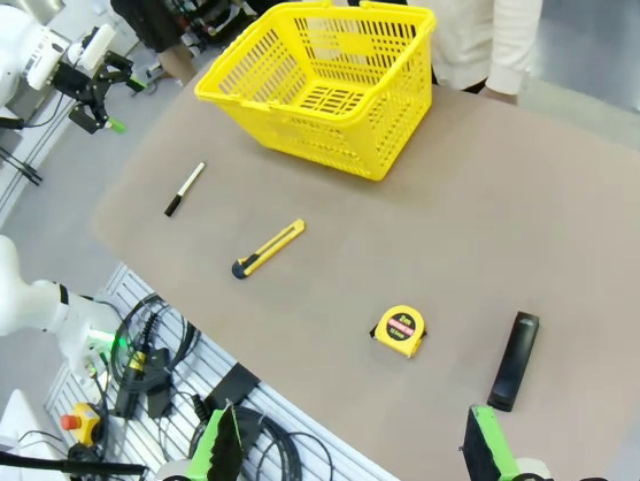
**Question:** To pick up the tape measure at (x=401, y=328), how wide is it across? In millimeters, please. Just the number.
**Answer:** 62

**Question:** Say the depth of the tape measure at (x=401, y=328). In millimeters, please. Just the number.
**Answer:** 535

